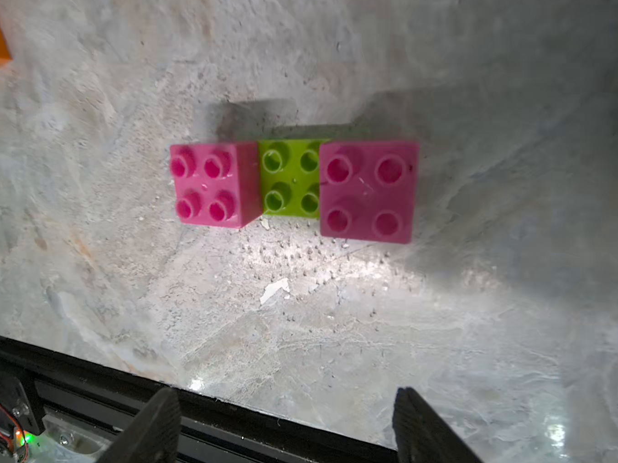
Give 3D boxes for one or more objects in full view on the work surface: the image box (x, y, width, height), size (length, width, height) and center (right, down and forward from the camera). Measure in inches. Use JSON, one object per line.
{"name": "pink toy brick", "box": [170, 142, 93, 86], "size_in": [1.4, 1.2, 1.1], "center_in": [-1.5, -0.8, 5.3]}

